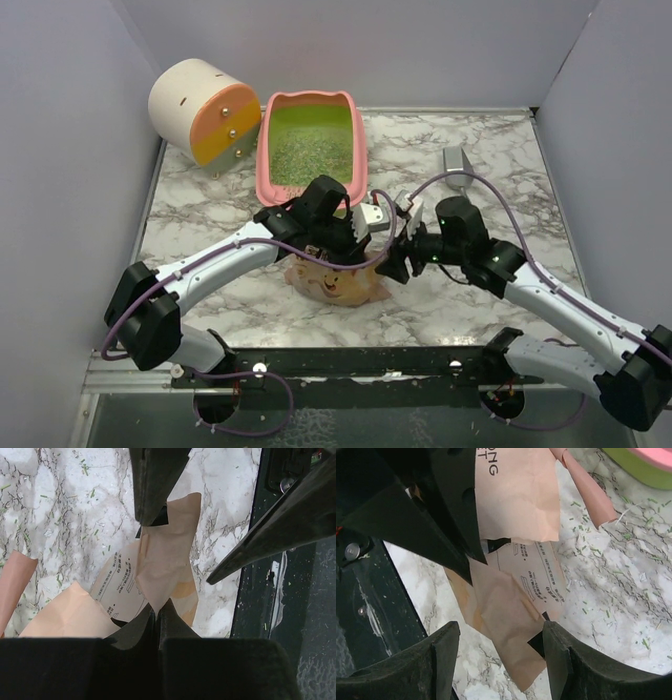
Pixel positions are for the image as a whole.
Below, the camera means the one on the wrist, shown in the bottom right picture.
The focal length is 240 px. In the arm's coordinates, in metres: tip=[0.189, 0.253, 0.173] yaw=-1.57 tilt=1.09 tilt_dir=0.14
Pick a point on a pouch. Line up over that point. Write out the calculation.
Pouch: at (504, 614)
Where the gripper would land: (500, 625)
Offset right in the picture ≈ 0.005 m
Offset up in the picture ≈ 0.006 m
Picture right, in the arm's axes = (cos(yaw), sin(yaw)) = (cos(-1.57), sin(-1.57)) = (0.001, -1.000)
Picture up, in the arm's axes = (-sin(yaw), cos(yaw)) = (1.000, 0.001)
Move = offset right × picture right + offset up × picture up = 0.005 × (0.001, -1.000) + 0.006 × (1.000, 0.001) = (0.006, -0.005) m
Goal = tip + move = (0.189, 0.253) + (0.006, -0.005) = (0.195, 0.248) m
Distance to move = √(0.006² + (-0.005)²) = 0.008 m
Lined up before the move (within 0.02 m)? 0.008 < 0.02, so yes
